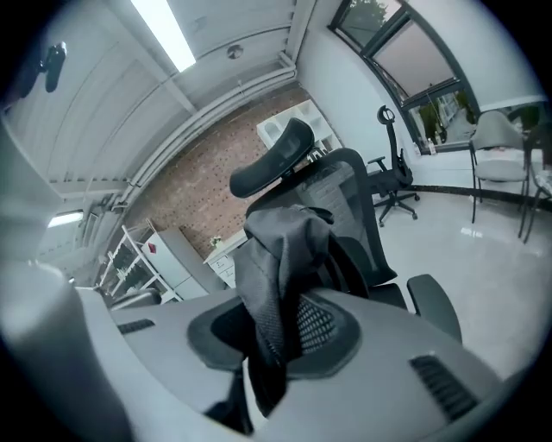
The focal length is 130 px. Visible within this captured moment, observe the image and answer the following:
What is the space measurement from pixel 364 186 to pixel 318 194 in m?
0.159

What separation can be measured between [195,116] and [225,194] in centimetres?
128.8

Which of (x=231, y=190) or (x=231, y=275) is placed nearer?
(x=231, y=190)

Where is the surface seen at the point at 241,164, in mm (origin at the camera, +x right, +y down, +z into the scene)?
(-563, -882, 1979)

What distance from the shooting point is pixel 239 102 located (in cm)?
162.3

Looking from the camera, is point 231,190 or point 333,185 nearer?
point 333,185

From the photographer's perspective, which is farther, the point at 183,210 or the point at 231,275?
the point at 183,210

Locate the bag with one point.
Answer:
(276, 259)

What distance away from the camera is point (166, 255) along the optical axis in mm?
1554

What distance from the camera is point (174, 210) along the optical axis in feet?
6.563

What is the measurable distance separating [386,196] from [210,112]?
110.45 inches

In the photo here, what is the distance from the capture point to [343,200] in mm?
417

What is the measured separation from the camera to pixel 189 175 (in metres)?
1.917

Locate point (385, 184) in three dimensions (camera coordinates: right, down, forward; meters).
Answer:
(1.134, -0.361, 1.099)

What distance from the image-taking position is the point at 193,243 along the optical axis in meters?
2.153

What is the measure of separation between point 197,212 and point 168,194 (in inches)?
26.00

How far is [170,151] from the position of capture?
158.0 centimetres

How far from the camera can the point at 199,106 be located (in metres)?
1.539
